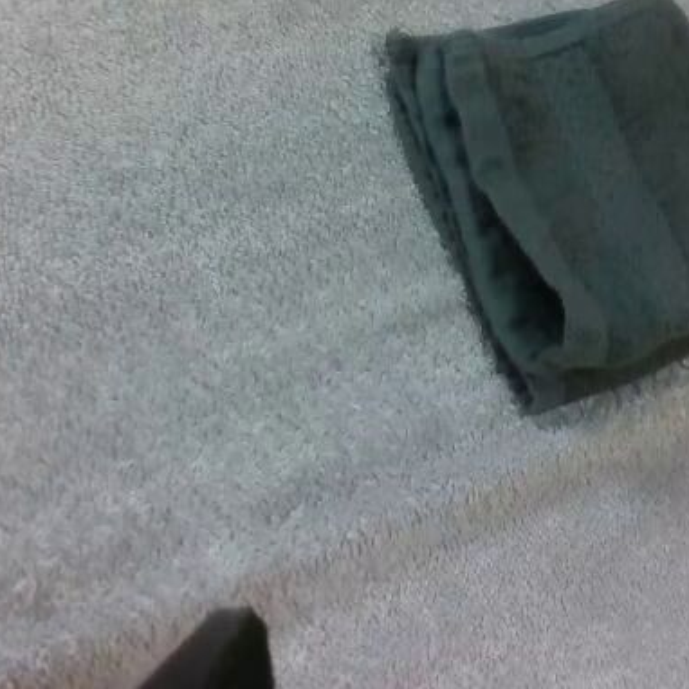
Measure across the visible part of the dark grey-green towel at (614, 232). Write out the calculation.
Physical span: about 15.3 cm
Edge pixels: (531, 19), (665, 360)
Apparent span = sqrt((665 - 531)^2 + (360 - 19)^2) = 366 px
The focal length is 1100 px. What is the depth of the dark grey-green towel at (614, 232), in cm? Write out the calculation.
Distance from the camera = focal length * physical span / apparent span = 1100 * 15.3 / 366 = 46.0 cm
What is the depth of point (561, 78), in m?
0.45
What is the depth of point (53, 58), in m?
0.38
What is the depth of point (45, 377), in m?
0.34
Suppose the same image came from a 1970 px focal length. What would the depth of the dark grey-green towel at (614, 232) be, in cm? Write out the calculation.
Distance from the camera = focal length * physical span / apparent span = 1970 * 15.3 / 366 = 82.4 cm
